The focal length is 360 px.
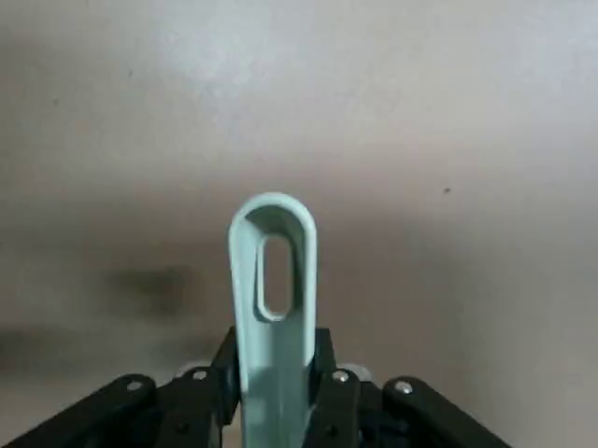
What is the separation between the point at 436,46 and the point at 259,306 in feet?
0.652

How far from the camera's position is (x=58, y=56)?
0.244 m

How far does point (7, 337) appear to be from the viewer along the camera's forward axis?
0.887 ft

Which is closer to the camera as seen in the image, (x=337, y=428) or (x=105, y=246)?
(x=337, y=428)

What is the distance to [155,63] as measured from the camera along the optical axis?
241mm

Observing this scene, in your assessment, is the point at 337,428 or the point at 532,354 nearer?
the point at 337,428

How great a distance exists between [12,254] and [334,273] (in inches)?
9.22

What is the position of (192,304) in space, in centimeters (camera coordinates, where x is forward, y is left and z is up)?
(25.9, 7.8, -5.4)

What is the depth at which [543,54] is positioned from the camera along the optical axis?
225mm

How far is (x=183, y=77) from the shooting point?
241 millimetres

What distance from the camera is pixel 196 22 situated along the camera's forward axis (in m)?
0.236

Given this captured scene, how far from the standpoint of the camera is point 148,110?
245 millimetres

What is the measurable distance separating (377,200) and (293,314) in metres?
0.126

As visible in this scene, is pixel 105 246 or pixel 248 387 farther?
pixel 105 246

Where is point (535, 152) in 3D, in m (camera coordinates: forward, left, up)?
(0.232, -0.152, 0.050)

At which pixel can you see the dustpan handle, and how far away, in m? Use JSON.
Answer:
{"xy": [272, 345], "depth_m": 0.141}

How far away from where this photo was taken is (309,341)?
0.129 meters

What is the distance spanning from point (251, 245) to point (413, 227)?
0.142 m
